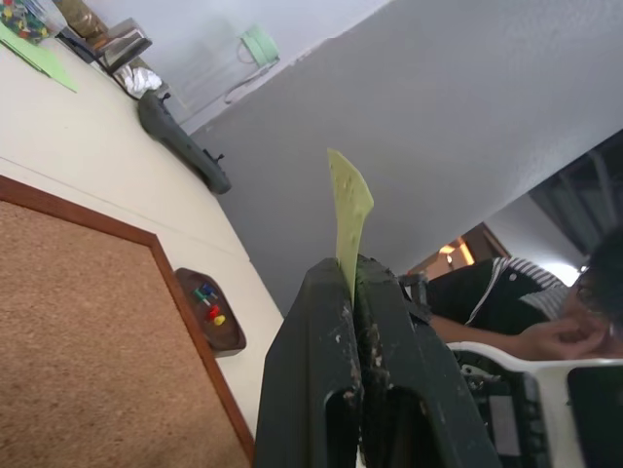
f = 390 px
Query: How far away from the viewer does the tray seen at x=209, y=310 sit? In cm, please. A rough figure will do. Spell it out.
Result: Thirty-seven centimetres.
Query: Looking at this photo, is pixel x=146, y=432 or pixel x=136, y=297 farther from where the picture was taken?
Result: Pixel x=136, y=297.
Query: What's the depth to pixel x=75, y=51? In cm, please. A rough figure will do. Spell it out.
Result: Fifty-four centimetres.
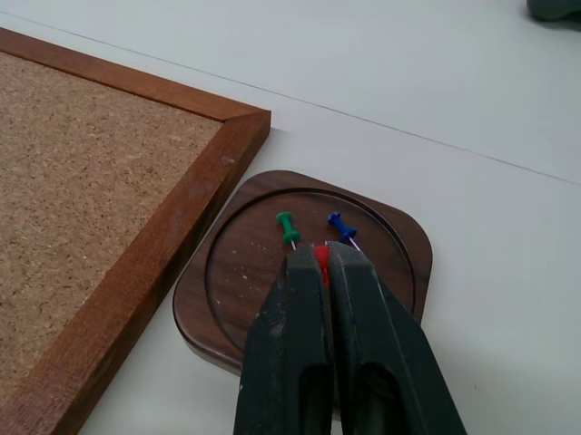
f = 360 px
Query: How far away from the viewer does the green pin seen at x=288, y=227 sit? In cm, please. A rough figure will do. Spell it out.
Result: Fifteen centimetres.
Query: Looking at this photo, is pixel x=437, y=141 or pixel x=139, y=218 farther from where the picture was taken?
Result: Pixel x=437, y=141.
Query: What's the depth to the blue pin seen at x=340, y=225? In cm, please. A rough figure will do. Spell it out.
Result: Fifteen centimetres.
